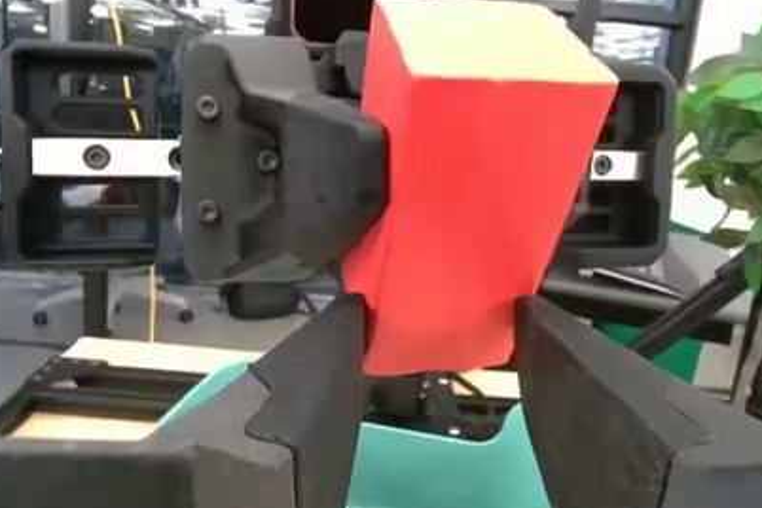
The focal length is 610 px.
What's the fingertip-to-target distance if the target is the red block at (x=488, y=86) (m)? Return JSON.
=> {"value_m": 0.045}
